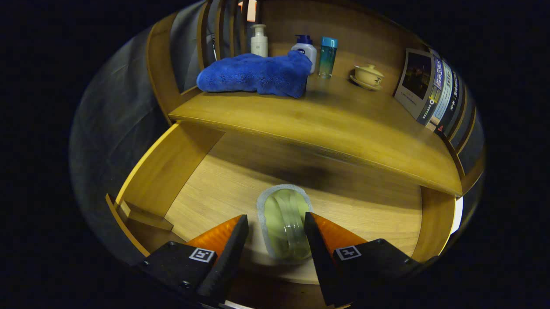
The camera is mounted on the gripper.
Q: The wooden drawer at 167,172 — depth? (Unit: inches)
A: It's roughly 7.2 inches from the lens.
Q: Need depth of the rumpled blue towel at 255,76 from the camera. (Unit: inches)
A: The depth is 6.3 inches.
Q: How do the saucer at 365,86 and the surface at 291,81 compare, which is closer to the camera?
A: The nearer one is the surface at 291,81.
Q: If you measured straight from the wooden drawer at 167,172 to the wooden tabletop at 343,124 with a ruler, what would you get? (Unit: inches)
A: Approximately 10.4 inches.
